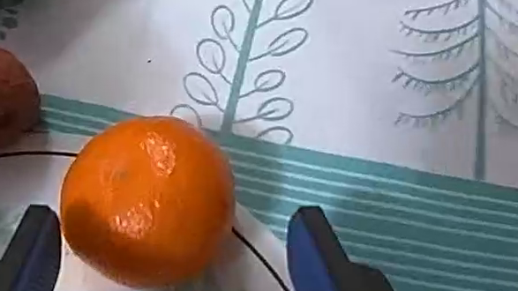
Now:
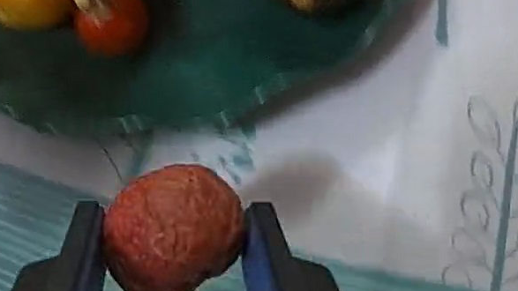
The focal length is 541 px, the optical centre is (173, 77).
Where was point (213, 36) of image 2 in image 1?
out of view
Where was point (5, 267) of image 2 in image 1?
out of view
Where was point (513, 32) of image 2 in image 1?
out of view
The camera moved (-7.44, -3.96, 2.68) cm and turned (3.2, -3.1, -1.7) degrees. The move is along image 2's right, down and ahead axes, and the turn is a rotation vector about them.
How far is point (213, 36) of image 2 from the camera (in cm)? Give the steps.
In image 1: out of view, so can't triangulate
Depth by eye: about 19.9 cm
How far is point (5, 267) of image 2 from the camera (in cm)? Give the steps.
In image 1: out of view, so can't triangulate
Depth by eye: about 17.6 cm
